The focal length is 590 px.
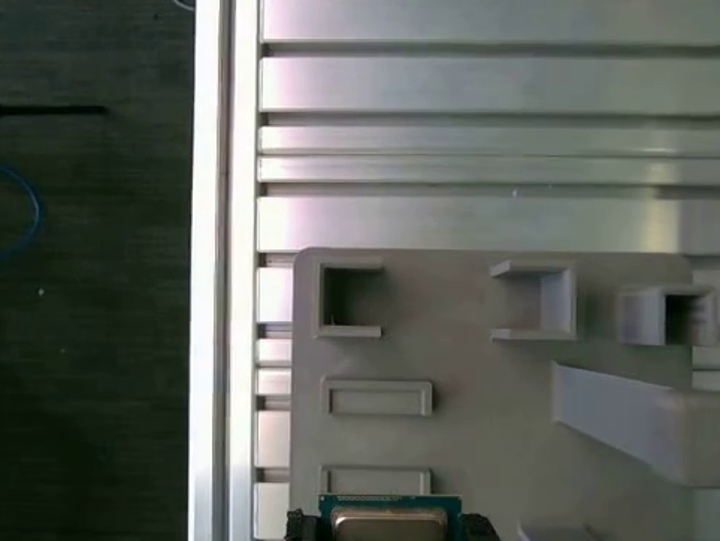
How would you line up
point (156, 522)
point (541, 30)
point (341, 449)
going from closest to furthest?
1. point (341, 449)
2. point (541, 30)
3. point (156, 522)

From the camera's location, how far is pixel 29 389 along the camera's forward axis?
3.841 ft

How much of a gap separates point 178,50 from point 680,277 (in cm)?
114.9

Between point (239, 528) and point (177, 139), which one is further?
point (177, 139)

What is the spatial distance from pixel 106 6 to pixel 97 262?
1.736 ft

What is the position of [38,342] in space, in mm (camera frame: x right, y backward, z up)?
(-654, -1182, -147)

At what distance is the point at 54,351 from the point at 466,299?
1103mm

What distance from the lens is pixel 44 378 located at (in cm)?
117.3

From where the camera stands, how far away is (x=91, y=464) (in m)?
1.155

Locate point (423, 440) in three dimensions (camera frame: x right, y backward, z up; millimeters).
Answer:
(34, -316, -92)

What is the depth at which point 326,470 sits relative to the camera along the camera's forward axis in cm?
30.6

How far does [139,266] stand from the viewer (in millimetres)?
1196

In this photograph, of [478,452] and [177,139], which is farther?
[177,139]

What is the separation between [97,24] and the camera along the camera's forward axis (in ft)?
4.055

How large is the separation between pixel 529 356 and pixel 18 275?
3.880ft

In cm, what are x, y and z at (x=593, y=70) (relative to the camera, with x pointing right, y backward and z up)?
(13.2, -33.9, 11.2)

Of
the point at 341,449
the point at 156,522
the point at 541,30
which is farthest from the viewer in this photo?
the point at 156,522

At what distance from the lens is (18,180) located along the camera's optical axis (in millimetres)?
1218

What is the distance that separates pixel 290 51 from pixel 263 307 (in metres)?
0.148

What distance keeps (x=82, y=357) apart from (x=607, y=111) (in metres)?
1.127

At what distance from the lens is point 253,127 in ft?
1.110

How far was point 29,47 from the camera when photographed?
123.9 centimetres
